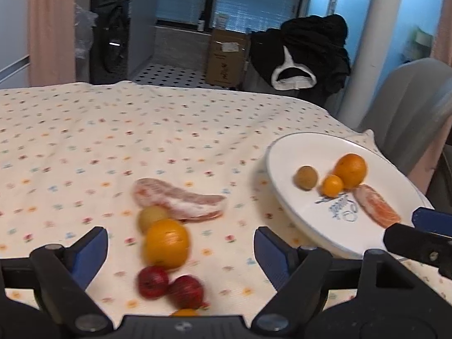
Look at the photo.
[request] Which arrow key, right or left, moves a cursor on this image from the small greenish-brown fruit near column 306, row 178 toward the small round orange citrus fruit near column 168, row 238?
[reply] Left
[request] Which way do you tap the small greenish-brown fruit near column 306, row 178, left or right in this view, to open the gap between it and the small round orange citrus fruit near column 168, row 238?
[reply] Right
